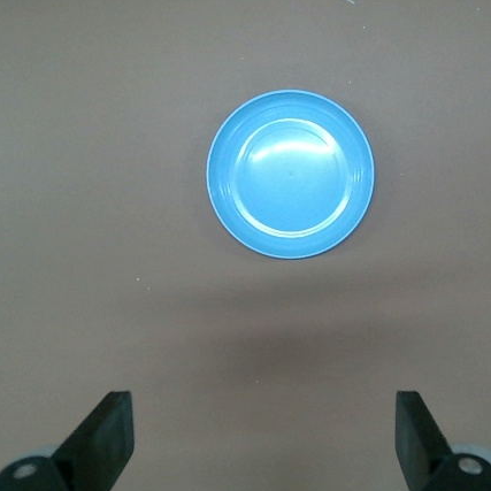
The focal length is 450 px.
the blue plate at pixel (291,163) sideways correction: 0.3 in to the right.
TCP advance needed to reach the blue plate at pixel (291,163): 15.2 in.
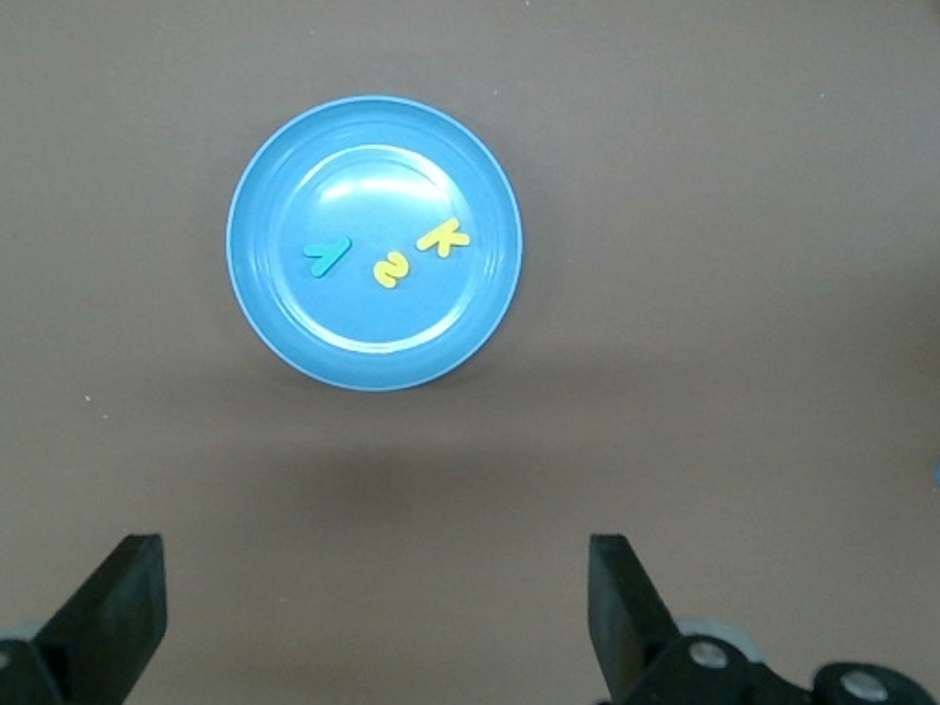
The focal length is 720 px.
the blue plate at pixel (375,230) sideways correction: 1.0 in to the left.
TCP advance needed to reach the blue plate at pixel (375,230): 13.4 in.
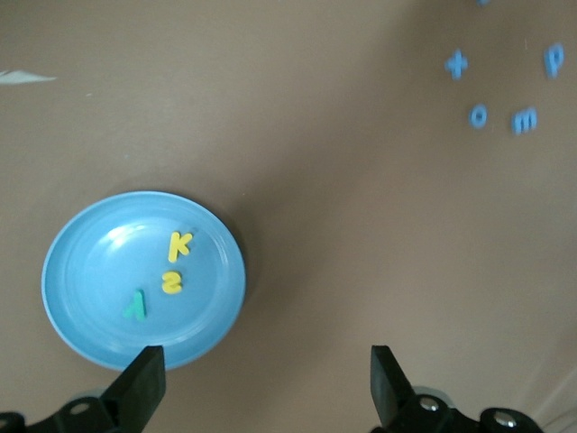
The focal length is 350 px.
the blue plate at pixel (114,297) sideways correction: 7.1 in to the left.
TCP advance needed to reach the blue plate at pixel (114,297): 8.1 in.
